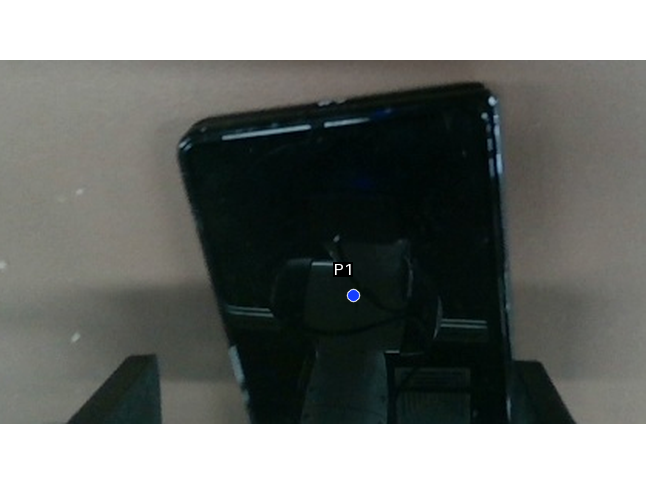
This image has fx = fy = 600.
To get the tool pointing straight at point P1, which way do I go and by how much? 4 millimeters to the right, 29 millimeters up
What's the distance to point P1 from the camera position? 141 millimeters
